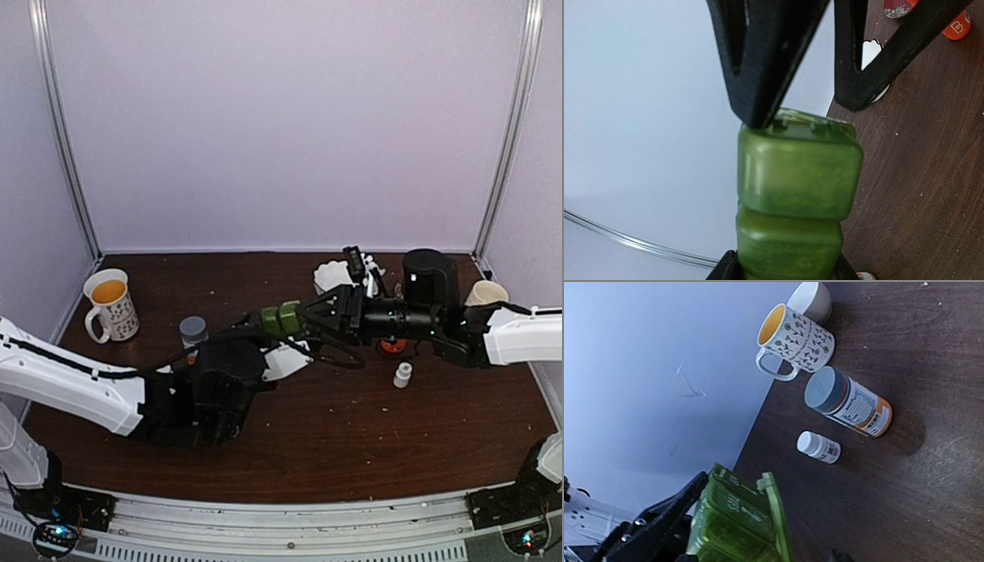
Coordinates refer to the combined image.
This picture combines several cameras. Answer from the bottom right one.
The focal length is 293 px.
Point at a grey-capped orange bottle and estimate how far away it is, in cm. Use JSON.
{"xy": [850, 403], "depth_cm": 31.1}
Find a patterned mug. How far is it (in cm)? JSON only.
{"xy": [794, 338], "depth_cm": 47.7}
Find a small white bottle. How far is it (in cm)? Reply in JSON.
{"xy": [819, 447], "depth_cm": 39.2}
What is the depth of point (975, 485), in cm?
21.8
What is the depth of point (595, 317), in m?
0.575
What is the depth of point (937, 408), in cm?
28.7
